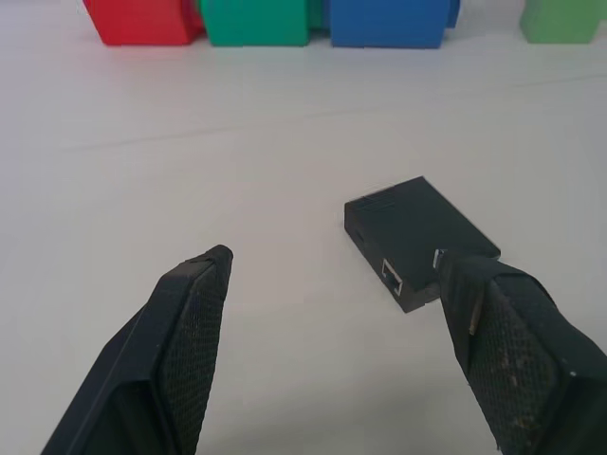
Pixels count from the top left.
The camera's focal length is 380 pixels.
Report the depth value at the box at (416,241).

165 millimetres.

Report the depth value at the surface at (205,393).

79 millimetres.

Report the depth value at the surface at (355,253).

189 millimetres.

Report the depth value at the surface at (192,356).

70 millimetres.

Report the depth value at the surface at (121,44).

393 millimetres.

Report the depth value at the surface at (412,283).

148 millimetres.

